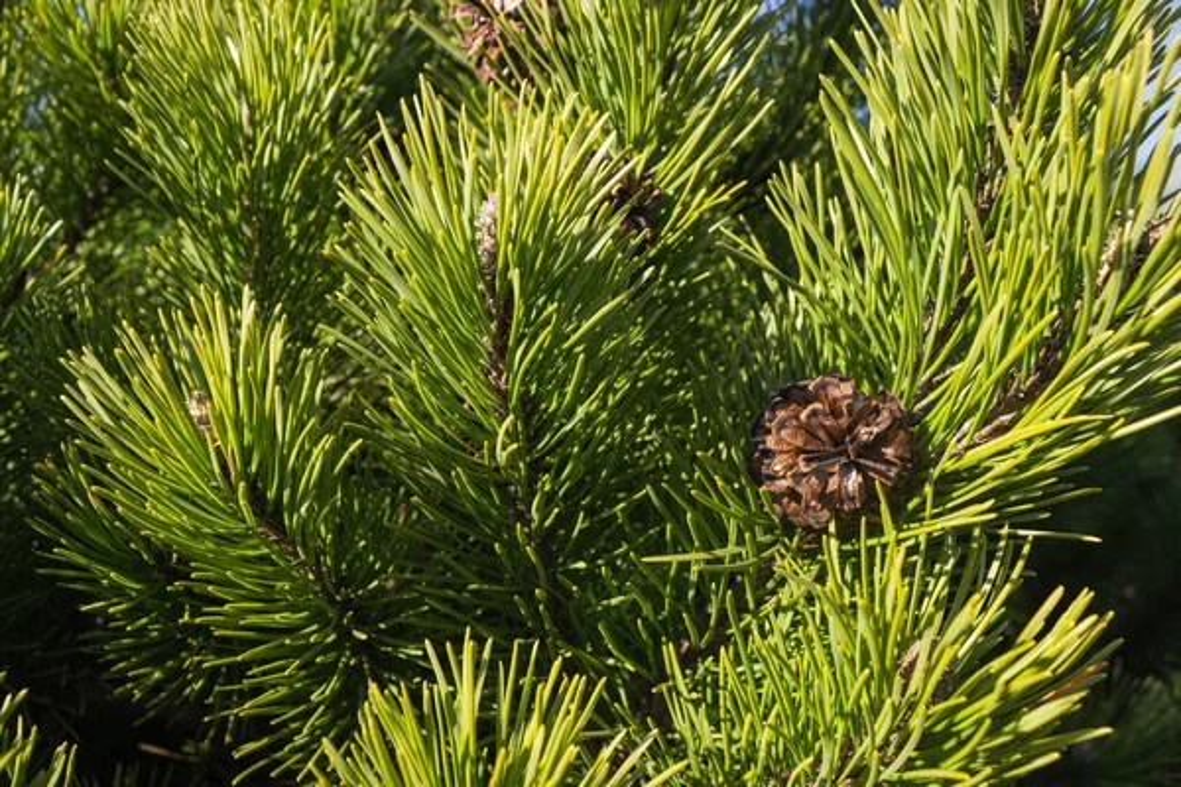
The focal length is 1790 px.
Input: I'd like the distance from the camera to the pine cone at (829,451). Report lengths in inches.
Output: Measured from the camera, the pine cone at (829,451) is 17.7in away.
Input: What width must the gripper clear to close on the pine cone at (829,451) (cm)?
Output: To grasp the pine cone at (829,451), the gripper must open about 4.2cm.
